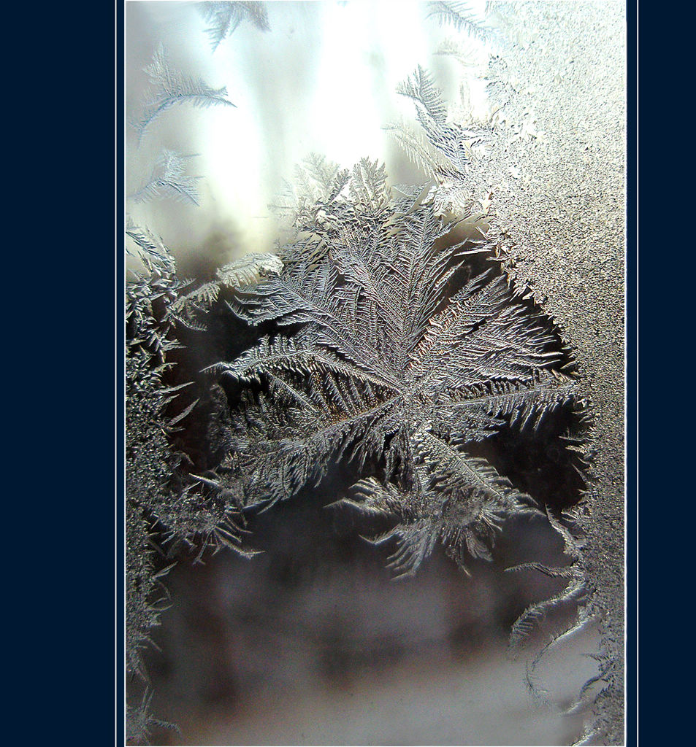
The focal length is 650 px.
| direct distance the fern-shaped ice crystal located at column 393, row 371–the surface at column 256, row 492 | 3 cm. |
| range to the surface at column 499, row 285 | 10 cm. |
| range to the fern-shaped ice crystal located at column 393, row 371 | 10 cm. |
